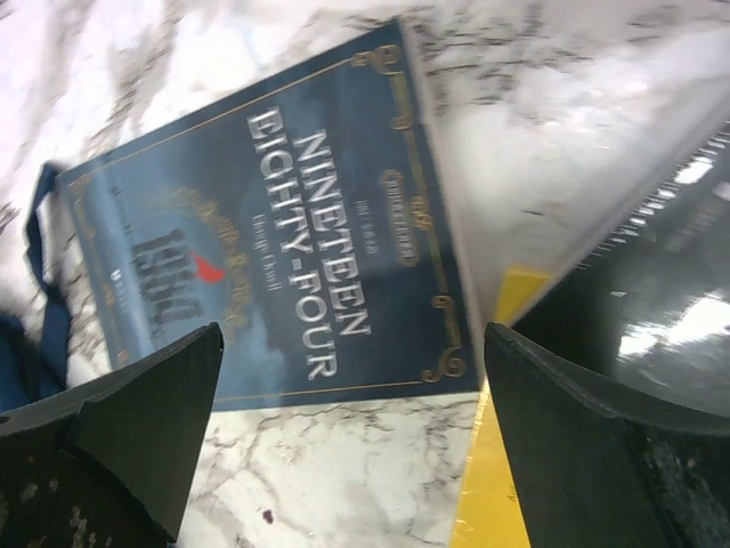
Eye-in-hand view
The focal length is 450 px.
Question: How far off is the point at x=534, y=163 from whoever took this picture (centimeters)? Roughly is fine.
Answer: 18 centimeters.

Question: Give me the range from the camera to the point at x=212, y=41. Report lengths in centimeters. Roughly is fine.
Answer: 22 centimeters.

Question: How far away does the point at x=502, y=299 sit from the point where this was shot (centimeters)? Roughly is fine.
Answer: 18 centimeters.

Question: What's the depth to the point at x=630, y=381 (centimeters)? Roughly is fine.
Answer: 15 centimeters.

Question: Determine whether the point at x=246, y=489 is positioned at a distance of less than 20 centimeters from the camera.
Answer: No.

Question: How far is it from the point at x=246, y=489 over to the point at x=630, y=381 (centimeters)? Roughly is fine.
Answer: 22 centimeters.

